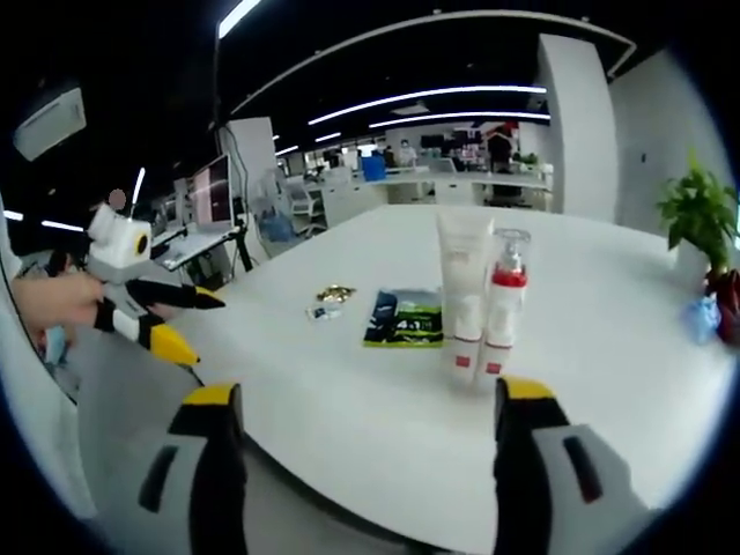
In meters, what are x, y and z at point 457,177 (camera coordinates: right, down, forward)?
(1.028, -1.135, 2.490)

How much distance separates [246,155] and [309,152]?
1908 millimetres

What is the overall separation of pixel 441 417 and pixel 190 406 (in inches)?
9.02

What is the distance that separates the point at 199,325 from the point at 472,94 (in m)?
5.664

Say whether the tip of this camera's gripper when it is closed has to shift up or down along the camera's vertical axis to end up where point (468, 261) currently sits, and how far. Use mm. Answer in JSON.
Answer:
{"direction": "up", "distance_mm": 70}

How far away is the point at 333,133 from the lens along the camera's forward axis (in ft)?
16.850

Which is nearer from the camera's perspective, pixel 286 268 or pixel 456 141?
pixel 286 268

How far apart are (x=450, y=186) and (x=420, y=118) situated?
11.998 ft

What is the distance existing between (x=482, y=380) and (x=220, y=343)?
426 mm

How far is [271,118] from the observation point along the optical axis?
4.175 m

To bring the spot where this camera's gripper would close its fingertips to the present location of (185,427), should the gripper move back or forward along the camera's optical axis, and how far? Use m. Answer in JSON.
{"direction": "back", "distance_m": 0.072}

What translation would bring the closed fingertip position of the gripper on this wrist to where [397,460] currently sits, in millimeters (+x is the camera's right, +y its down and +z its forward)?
(16, 119, 50)

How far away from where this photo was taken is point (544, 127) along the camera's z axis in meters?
3.481

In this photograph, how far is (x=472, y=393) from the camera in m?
0.232

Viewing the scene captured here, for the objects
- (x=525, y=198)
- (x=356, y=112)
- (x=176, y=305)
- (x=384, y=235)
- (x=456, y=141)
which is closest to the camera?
(x=176, y=305)

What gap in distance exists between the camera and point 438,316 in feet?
1.217

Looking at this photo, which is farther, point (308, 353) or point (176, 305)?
point (308, 353)

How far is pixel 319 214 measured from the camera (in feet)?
11.782

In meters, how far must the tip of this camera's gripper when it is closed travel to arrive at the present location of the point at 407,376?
0.167

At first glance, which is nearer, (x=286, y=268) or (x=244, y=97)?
(x=286, y=268)

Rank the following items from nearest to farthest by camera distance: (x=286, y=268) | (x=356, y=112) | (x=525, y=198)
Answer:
(x=286, y=268), (x=525, y=198), (x=356, y=112)

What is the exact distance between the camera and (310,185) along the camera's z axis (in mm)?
3418

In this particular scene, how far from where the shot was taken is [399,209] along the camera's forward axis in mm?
1148

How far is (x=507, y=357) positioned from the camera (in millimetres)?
190

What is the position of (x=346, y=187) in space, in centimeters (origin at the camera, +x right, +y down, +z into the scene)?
(-27.5, -112.1, 293.0)

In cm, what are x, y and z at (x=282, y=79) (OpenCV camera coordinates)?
(-135.5, -313.4, 271.7)

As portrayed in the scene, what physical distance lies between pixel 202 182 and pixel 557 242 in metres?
1.231
